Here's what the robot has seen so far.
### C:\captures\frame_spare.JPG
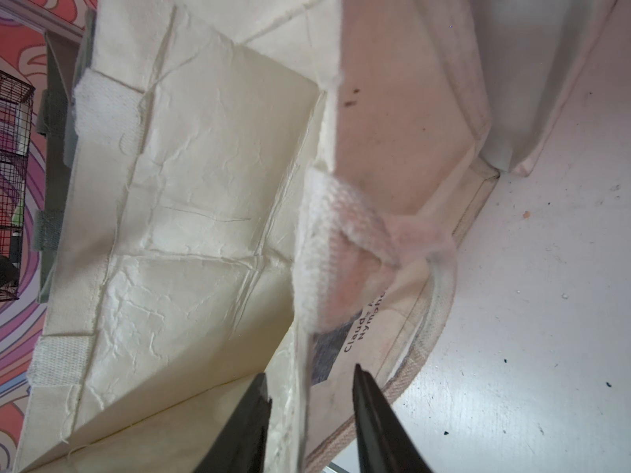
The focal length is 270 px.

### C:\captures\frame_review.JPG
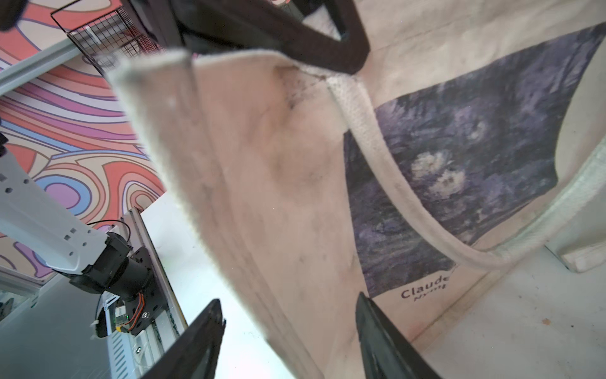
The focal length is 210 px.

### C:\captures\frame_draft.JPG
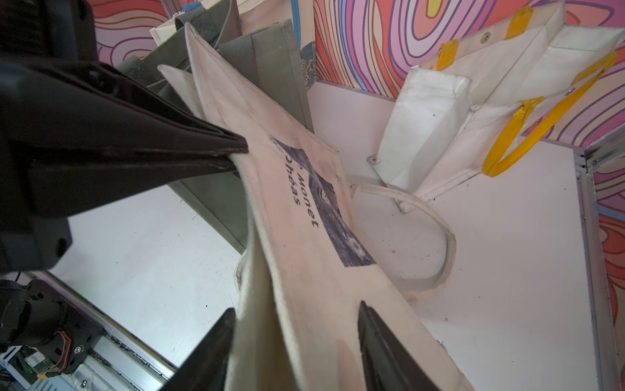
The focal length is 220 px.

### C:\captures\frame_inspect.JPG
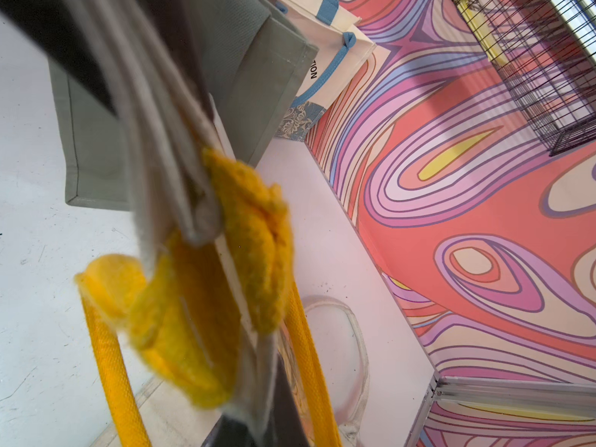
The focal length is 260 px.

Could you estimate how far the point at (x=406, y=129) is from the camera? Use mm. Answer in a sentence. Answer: Its depth is about 594 mm.
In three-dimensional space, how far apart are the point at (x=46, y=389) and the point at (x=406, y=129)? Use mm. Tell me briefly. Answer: Around 715 mm.
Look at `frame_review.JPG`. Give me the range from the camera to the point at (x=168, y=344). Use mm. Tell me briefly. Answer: 355 mm.
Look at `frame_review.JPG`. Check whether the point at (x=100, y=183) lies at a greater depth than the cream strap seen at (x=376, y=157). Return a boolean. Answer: True
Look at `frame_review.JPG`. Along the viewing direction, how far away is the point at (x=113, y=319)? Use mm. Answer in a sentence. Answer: The camera is 429 mm from the point at (x=113, y=319).
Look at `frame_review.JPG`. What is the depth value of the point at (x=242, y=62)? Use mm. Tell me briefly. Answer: About 73 mm.
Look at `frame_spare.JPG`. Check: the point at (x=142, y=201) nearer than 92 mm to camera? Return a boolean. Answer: False
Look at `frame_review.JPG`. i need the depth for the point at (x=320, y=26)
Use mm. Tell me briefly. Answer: About 94 mm from the camera.
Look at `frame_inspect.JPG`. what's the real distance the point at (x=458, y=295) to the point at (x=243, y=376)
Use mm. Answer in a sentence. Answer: I get 677 mm.
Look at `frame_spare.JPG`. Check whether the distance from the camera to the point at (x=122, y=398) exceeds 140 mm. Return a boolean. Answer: True
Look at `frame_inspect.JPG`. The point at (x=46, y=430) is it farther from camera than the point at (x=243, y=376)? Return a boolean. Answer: True
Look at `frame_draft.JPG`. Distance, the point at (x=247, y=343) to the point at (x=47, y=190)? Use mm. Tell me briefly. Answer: ~84 mm
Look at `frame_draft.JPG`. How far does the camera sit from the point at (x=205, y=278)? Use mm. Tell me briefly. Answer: Looks like 431 mm.
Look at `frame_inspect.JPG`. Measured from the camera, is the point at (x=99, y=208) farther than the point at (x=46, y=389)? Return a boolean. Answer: True
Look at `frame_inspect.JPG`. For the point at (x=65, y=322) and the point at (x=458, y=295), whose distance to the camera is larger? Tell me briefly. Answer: Probably the point at (x=458, y=295).
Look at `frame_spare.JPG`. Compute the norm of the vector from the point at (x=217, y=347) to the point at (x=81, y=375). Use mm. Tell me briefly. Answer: About 102 mm.
